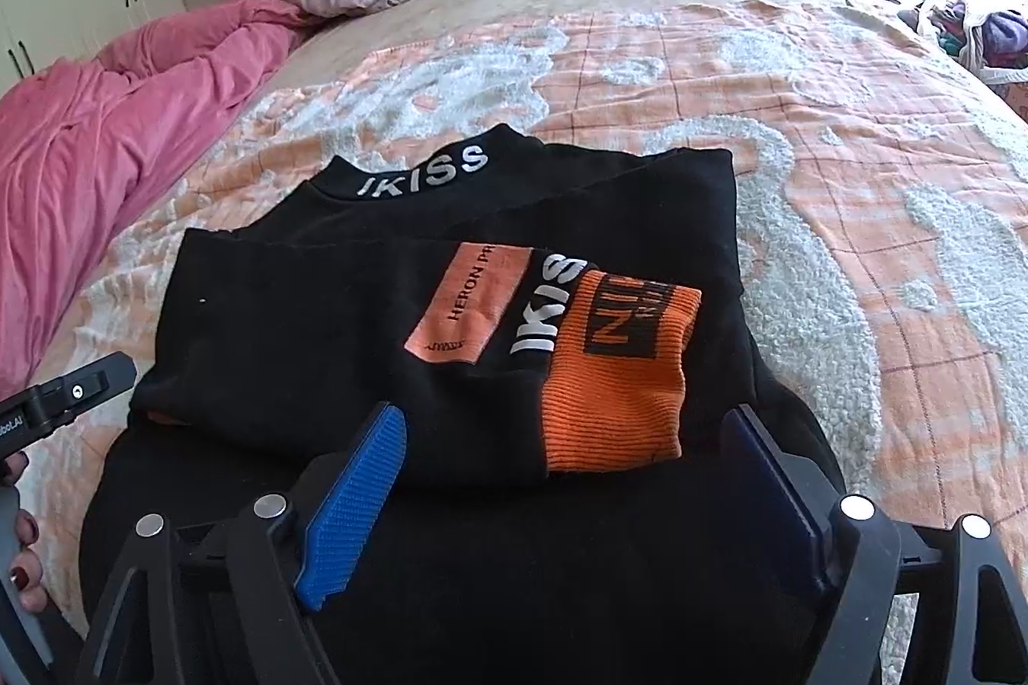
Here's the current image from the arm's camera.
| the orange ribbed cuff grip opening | 51 mm. |
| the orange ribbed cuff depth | 169 mm. |
